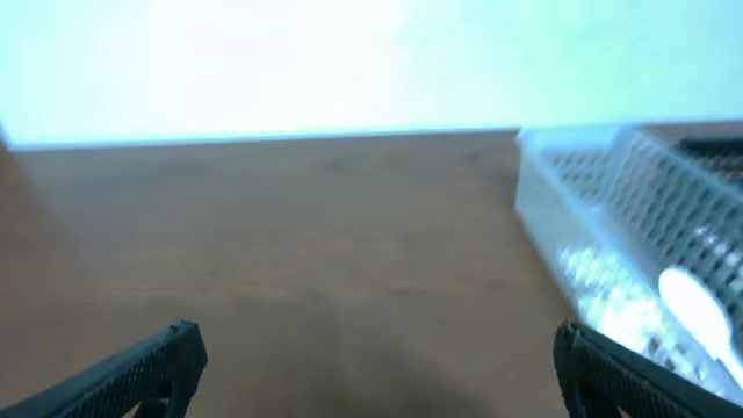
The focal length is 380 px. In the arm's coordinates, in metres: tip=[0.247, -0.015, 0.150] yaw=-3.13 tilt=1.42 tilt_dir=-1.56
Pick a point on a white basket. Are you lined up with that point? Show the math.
White basket: at (605, 209)
Where the gripper would land, going straight down: below the picture
Offset right in the picture ~ 0.258 m
Offset up in the picture ~ 0.289 m
Picture right, in the arm's axes = (cos(yaw), sin(yaw)) = (cos(-3.13), sin(-3.13)) = (-1.000, -0.012)
Picture up, in the arm's axes = (-sin(yaw), cos(yaw)) = (0.012, -1.000)
Move = offset right * picture right + offset up * picture up = 0.258 * (-1.000, -0.012) + 0.289 * (0.012, -1.000) = (-0.255, -0.292) m
Target = tip + move = (0.247, -0.015) + (-0.255, -0.292) = (-0.008, -0.307) m
Distance to move = sqrt((-0.255)**2 + (-0.292)**2) = 0.388 m
Lined up (within 0.02 m)? 0.388 >= 0.02, so no
